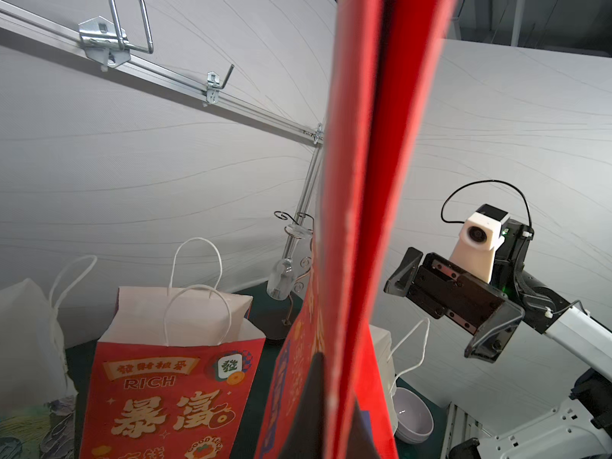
Range to the point at (339, 279)? Report lengths in centimeters. No need to be exact. Number only.
7
i need the depth for the point at (447, 155)
Report lengths in centimeters. No need to be exact. Number only.
72
Is the point at (181, 127) or is the point at (347, 278) the farther one from the camera?
point at (181, 127)
